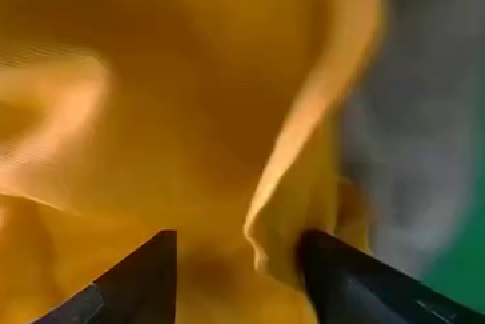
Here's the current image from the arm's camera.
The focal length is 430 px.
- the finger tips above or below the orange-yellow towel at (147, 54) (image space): below
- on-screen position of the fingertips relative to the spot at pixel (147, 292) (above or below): above
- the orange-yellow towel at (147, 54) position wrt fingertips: 2.4 cm to the left; 4.6 cm up; 1.6 cm forward
